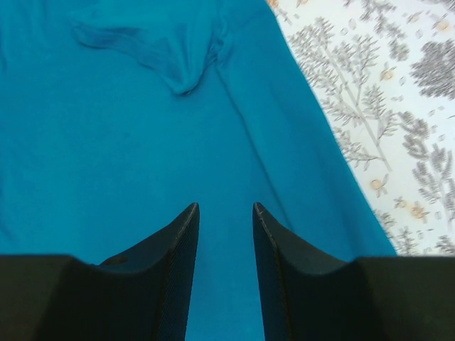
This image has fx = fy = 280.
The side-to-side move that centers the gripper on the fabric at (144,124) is 86 mm to the left.
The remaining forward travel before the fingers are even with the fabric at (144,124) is 144 mm.
